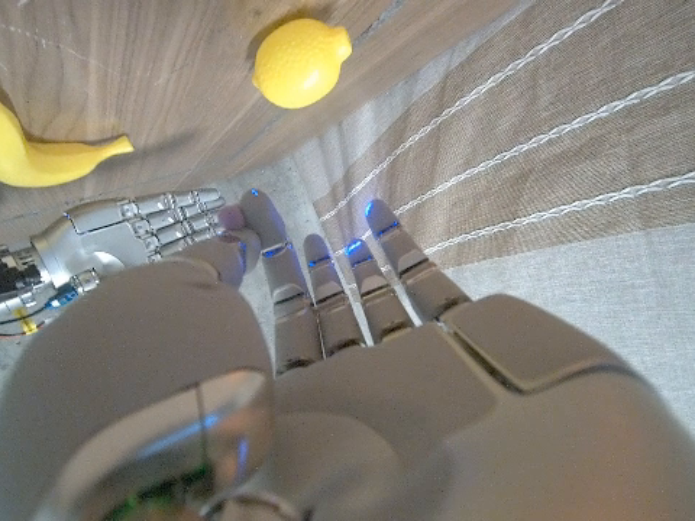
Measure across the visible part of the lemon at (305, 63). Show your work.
Actual span ≈ 6.2 cm
Edge pixels: (260, 43), (338, 79)
Apparent span = √((338 - 260)² + (79 - 43)²) = 86 px
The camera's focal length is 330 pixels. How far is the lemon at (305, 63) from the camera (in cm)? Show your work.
Depth = focal length × actual span / apparent span = 330 × 6.2 / 86 = 23.8 cm
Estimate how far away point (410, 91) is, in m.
0.583
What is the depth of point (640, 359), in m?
0.478
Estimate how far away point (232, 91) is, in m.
0.332
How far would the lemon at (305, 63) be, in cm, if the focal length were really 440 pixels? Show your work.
Depth = focal length × actual span / apparent span = 440 × 6.2 / 86 = 31.7 cm
